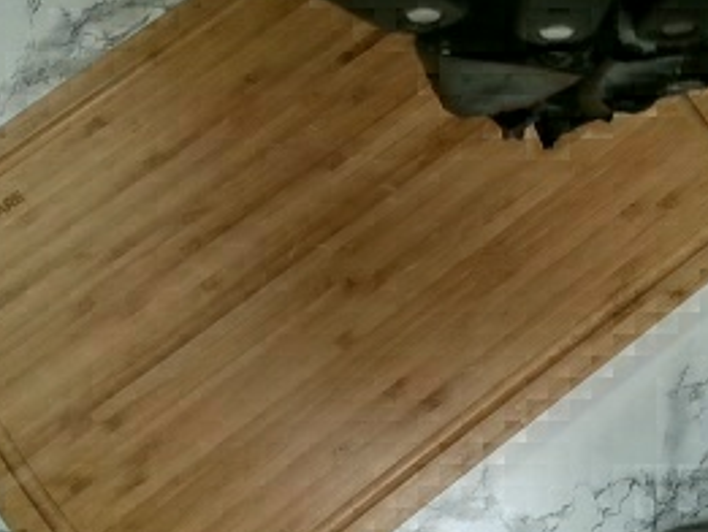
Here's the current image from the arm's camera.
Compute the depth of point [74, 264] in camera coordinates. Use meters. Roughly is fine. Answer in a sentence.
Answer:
It's roughly 0.44m from the lens.
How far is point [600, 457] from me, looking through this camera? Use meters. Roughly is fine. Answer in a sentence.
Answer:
The camera is 0.41m from point [600, 457].
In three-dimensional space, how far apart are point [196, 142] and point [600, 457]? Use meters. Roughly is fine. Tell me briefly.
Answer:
Just about 0.26m.
